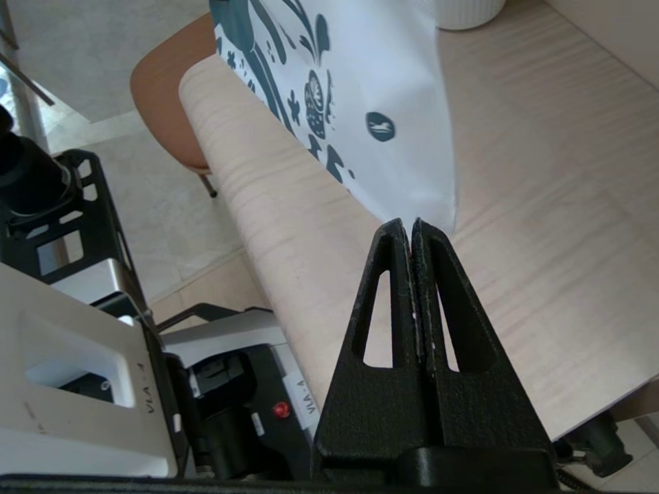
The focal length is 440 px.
| point x=121, y=188 depth from viewpoint | 1.74 metres. |
| distance between point x=249, y=169 and point x=607, y=182 | 0.30 metres. |
| point x=145, y=373 minus point x=607, y=182 depth | 0.23 metres. |
| point x=586, y=215 z distance from camera | 0.30 metres. |
| straight-line distance point x=309, y=243 to point x=16, y=183 | 0.48 metres. |
